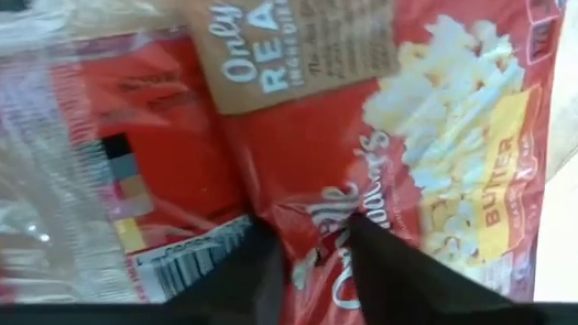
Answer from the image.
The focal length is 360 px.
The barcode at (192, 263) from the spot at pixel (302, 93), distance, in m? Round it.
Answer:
0.05 m.
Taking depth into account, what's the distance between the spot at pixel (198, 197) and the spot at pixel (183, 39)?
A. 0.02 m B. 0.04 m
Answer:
B.
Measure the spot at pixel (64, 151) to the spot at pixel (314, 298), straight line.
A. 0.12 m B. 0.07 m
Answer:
B.
